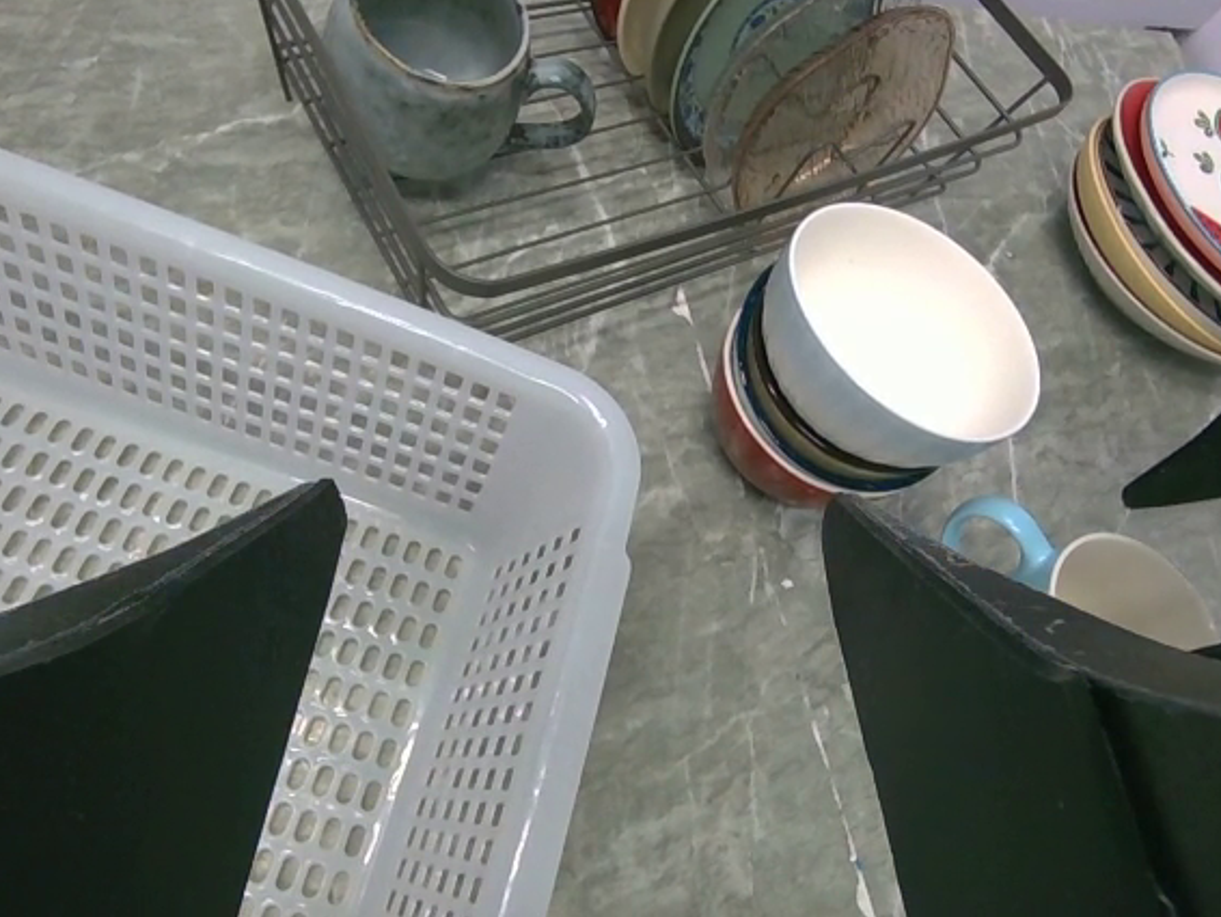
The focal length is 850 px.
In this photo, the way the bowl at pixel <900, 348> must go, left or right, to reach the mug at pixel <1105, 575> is right.
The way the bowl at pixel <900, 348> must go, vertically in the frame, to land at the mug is down.
